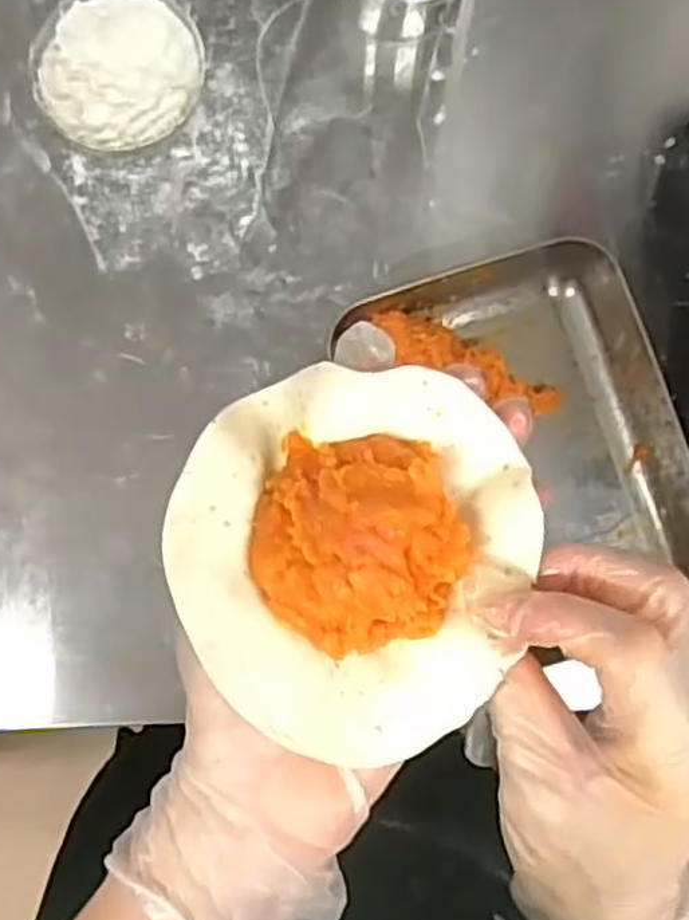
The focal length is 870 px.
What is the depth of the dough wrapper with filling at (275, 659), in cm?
27.5
